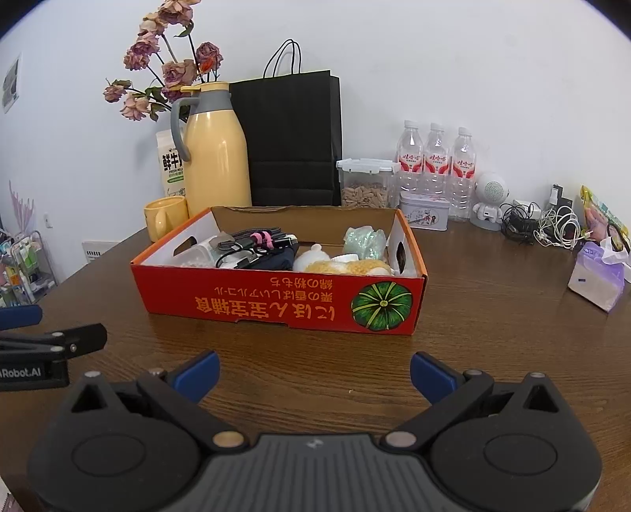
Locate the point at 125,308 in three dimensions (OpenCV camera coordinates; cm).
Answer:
(-26.4, 3.4, 34.4)

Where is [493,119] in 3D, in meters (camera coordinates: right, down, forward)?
(0.420, -0.392, 0.518)

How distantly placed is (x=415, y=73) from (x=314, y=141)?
303 mm

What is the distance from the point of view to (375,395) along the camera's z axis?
23.1cm

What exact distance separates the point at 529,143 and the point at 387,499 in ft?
2.603

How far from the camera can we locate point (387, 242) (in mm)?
473

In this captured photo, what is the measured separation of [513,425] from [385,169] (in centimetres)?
54.3

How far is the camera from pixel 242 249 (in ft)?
1.083

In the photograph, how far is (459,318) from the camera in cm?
31.6

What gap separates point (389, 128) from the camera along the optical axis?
1.994 ft

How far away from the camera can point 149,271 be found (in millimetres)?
293

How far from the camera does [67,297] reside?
369 mm

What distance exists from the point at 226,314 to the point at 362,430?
18.8 centimetres

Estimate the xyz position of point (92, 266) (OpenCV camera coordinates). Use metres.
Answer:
(-0.454, -0.038, 0.470)

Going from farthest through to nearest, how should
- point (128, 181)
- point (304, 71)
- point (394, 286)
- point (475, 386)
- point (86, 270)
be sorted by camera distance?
1. point (128, 181)
2. point (304, 71)
3. point (86, 270)
4. point (394, 286)
5. point (475, 386)

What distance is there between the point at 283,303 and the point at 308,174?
0.401m

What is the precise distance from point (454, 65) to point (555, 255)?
48.4cm

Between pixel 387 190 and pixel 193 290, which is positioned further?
pixel 387 190

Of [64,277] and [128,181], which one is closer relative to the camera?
[128,181]

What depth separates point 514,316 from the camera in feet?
1.023

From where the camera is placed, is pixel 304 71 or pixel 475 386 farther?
pixel 304 71

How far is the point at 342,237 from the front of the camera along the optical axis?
480 millimetres

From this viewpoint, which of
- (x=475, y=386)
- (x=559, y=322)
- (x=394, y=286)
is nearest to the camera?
(x=475, y=386)
